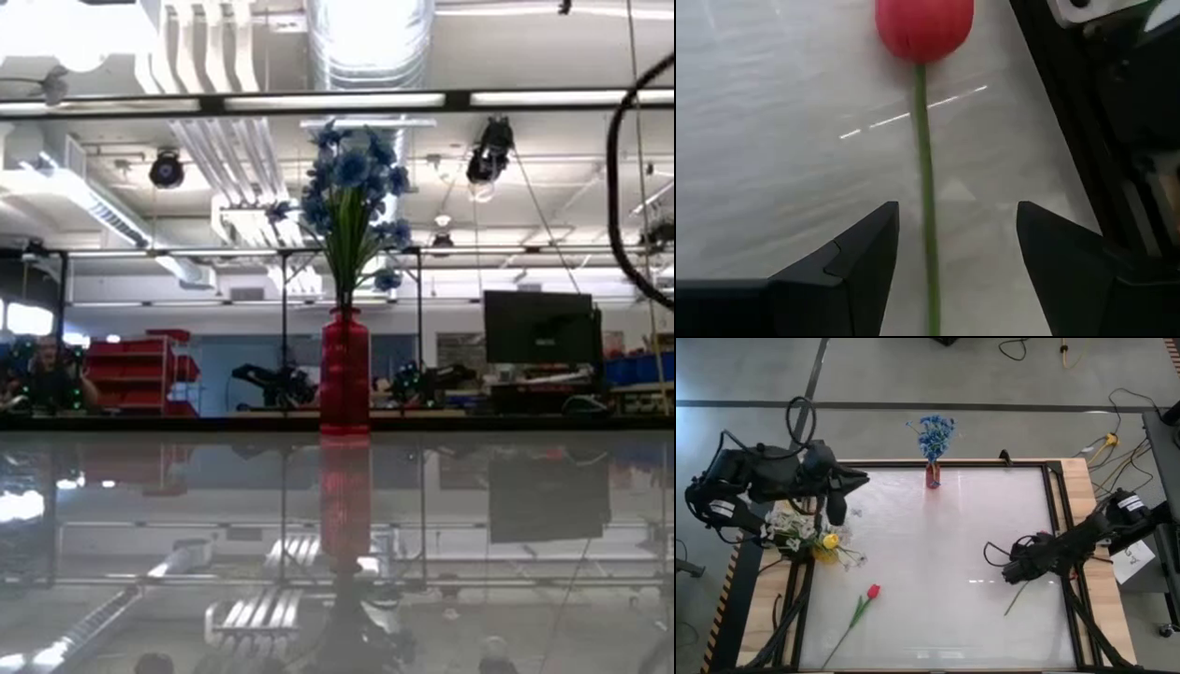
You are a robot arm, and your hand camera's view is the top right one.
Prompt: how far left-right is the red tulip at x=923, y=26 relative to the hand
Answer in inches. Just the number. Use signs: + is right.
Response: -0.6

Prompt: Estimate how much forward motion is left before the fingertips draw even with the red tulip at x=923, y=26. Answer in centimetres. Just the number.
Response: 1.3

